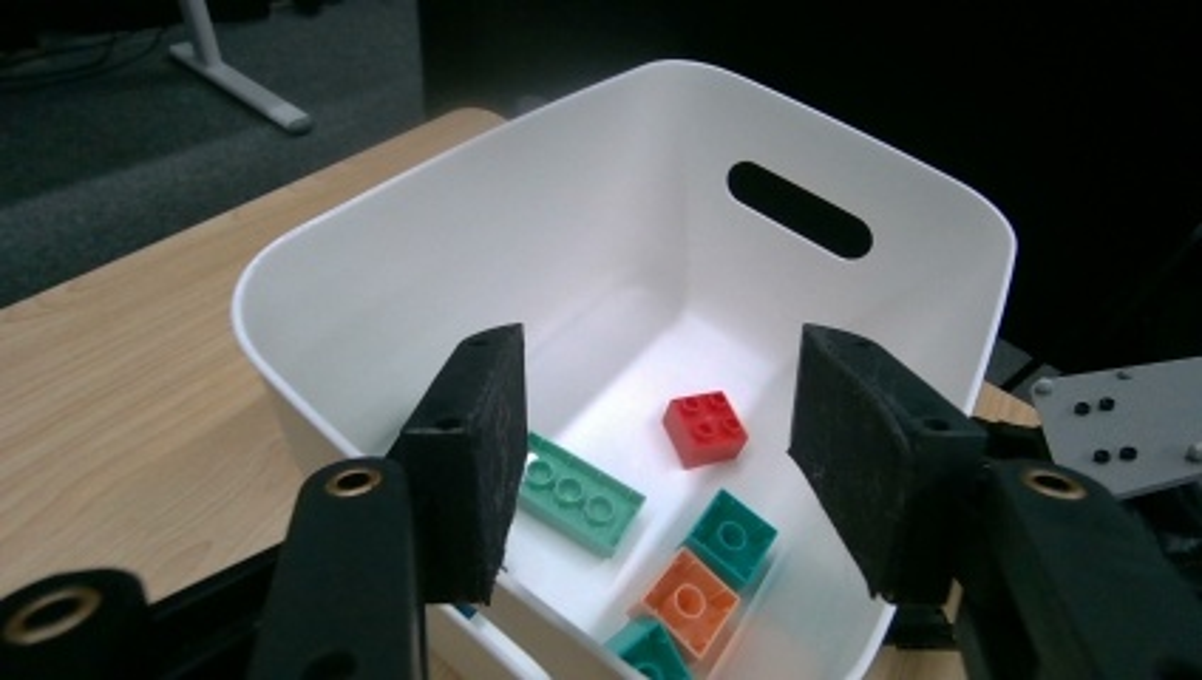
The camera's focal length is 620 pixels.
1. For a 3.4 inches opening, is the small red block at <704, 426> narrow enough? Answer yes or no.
Yes.
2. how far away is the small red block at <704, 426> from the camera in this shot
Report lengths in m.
0.31 metres.
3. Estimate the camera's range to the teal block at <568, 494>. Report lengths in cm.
28 centimetres.
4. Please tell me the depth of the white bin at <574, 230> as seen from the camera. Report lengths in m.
0.31 metres.
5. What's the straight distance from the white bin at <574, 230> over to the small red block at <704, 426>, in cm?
12 centimetres.
